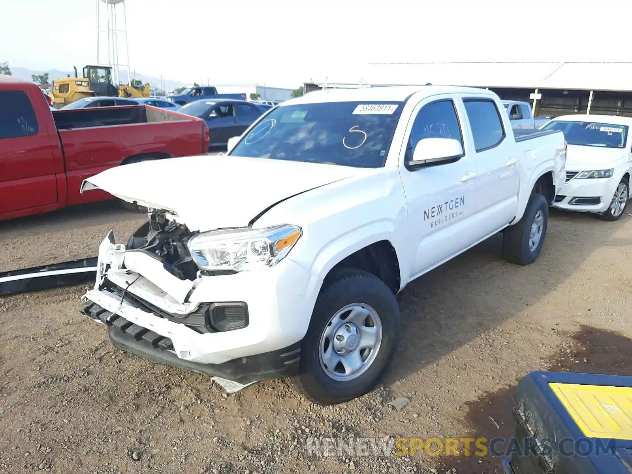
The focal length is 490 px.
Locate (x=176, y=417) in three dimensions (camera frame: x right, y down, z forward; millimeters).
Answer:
(-827, 1071, 2900)

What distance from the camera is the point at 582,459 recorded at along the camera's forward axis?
4.44ft

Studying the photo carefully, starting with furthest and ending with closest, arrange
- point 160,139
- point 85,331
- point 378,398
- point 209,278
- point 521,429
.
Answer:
point 160,139 → point 85,331 → point 378,398 → point 209,278 → point 521,429

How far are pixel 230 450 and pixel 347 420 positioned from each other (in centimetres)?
69

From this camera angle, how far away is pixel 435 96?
3.94 m

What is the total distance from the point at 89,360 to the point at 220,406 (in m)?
1.11

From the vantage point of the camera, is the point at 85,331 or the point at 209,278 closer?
the point at 209,278

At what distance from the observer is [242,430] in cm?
281

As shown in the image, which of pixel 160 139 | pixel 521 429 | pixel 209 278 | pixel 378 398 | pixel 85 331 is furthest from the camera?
pixel 160 139

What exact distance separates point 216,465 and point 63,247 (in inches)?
164

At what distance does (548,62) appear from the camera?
35.4 meters

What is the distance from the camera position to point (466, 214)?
409cm

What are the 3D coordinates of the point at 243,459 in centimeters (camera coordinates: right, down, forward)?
(-38, 118, 259)

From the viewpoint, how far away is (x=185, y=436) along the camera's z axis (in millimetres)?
2752

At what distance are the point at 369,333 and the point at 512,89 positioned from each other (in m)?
34.8

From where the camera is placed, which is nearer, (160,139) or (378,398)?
(378,398)

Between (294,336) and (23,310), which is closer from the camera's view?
(294,336)

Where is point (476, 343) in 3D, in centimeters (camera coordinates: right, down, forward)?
(126, 84, 384)

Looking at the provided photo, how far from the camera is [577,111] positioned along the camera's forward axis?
1201 inches

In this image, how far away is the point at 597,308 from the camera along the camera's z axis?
15.1ft

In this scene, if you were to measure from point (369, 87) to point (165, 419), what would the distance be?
3.44 meters

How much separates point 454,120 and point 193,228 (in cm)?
260

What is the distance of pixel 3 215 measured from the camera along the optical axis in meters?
6.16
